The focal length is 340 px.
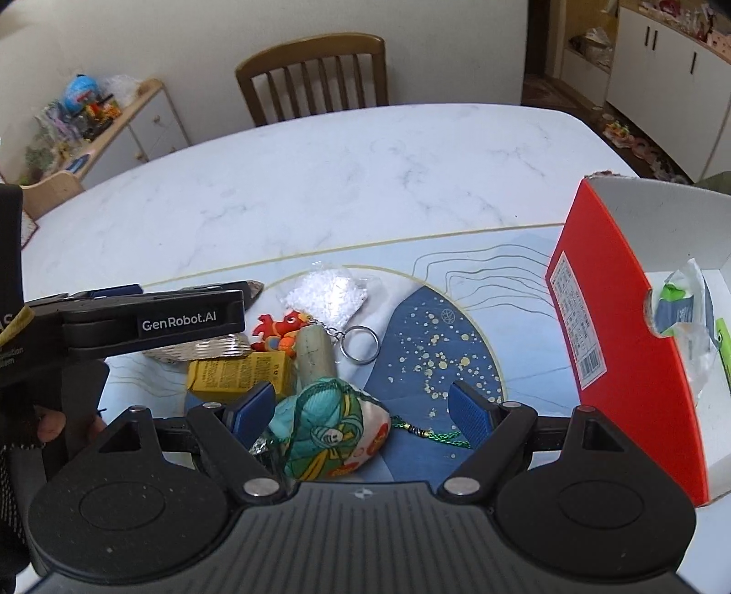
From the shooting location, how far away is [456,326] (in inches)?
10.08

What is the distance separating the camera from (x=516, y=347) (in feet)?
0.786

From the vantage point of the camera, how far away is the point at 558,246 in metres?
0.232

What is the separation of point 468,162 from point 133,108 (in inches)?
39.11

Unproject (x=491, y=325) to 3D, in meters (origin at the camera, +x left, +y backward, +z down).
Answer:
(-0.100, -0.253, 0.016)

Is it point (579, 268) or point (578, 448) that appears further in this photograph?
point (579, 268)

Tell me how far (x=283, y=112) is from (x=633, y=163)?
205.5cm

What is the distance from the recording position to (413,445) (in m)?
0.212

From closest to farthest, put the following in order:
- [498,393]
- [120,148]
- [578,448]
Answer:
[578,448] < [498,393] < [120,148]

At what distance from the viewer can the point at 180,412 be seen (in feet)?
0.791

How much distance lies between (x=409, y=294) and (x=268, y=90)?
0.976 m

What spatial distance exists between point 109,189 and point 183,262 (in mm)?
359

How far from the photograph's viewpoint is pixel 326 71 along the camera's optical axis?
886 mm

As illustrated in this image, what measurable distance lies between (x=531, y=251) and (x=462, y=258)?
2.73 inches

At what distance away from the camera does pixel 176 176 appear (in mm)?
451

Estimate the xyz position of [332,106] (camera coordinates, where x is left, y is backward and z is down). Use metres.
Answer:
(0.096, -0.980, -0.649)

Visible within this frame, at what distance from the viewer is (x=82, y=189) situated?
1.765 feet

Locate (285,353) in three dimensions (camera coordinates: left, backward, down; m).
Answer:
(0.053, -0.230, 0.033)

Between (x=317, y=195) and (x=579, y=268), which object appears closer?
(x=579, y=268)

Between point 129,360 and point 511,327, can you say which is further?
point 129,360

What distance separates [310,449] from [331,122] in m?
0.456

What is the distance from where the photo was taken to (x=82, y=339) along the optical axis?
0.097 m

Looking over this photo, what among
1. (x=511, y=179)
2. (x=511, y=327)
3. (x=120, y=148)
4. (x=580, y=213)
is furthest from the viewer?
(x=120, y=148)
